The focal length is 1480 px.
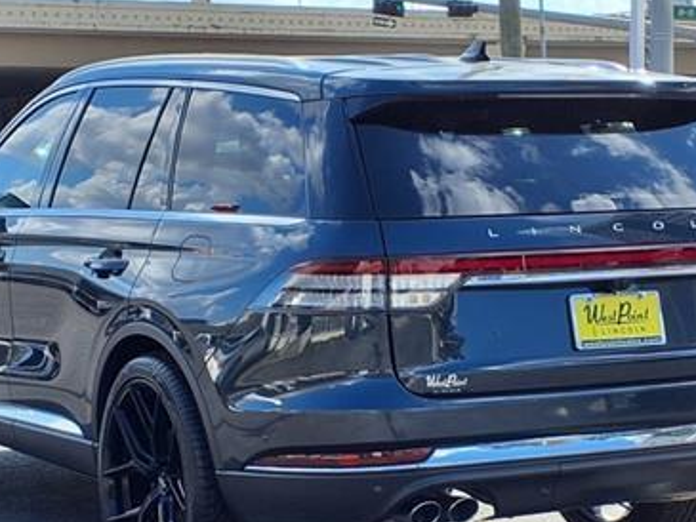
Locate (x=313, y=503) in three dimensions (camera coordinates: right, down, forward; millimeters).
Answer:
(-98, 696, 4209)

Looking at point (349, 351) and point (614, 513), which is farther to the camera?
point (614, 513)

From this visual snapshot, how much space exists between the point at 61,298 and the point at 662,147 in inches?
87.7

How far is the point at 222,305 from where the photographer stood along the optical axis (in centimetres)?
444

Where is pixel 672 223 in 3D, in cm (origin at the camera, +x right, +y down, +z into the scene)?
(99, -11, 452)

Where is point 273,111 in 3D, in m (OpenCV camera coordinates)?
(-0.24, -0.47, 4.71)

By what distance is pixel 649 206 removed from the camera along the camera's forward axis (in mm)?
4537

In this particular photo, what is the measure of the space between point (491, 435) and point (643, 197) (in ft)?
3.03

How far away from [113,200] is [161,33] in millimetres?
46521

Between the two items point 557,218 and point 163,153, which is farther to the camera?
point 163,153

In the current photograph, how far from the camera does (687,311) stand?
4.52m

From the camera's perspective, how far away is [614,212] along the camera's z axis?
4452 mm

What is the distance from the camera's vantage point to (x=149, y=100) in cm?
543

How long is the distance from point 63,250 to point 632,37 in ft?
63.4

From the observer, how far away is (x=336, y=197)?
4.28 meters

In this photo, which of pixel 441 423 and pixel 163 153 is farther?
pixel 163 153

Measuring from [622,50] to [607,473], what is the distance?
56.5 meters

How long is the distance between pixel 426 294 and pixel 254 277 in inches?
20.9

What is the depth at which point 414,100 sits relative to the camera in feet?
14.6

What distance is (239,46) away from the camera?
5239cm

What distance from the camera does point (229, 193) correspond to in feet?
15.5
